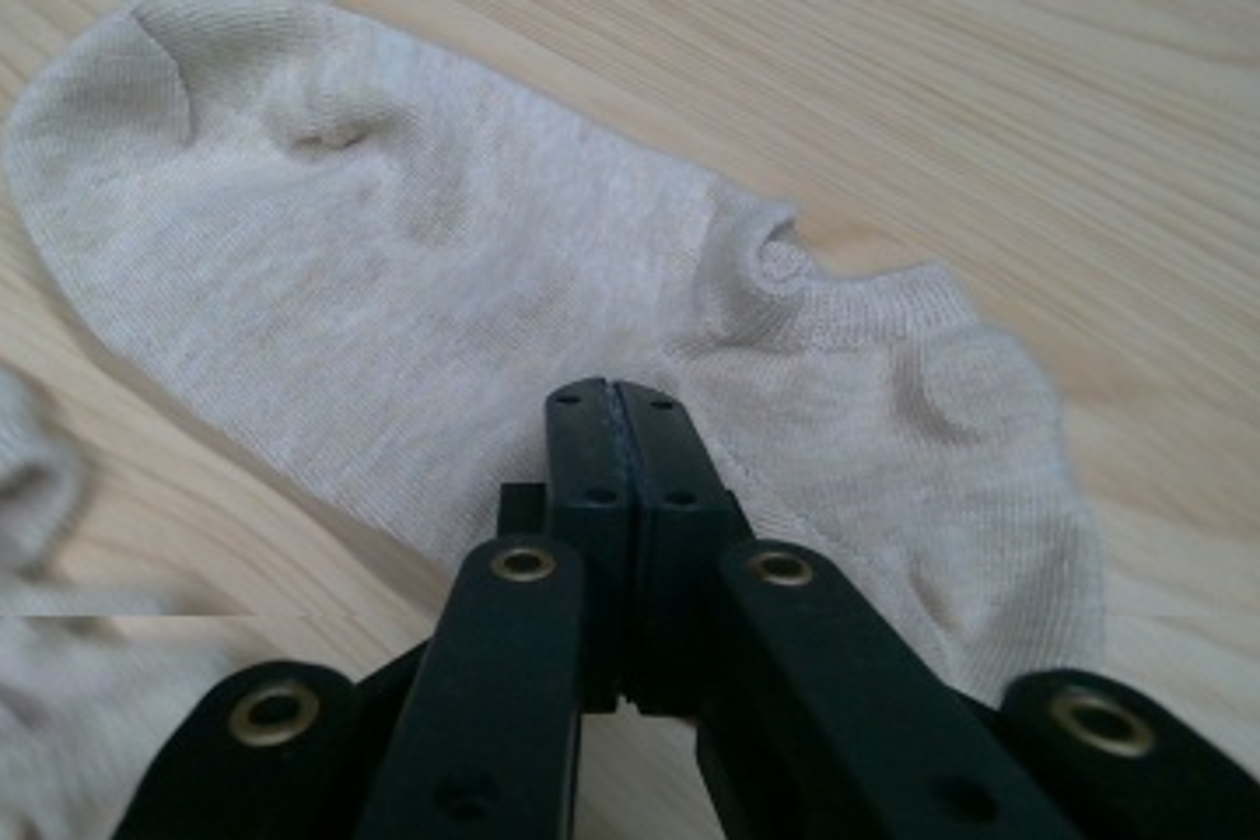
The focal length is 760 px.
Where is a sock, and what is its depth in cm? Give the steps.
Location: (348, 236)
Edges: (12, 115), (1097, 597)
Size in pixels = √((1097 - 12)² + (597 - 115)²) = 1187 px
True size ≈ 15.5 cm
Depth = focal length · true size / size in pixels = 760 · 15.5 / 1187 = 9.9 cm
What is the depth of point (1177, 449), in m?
0.120
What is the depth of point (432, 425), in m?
0.096
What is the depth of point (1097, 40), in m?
0.162
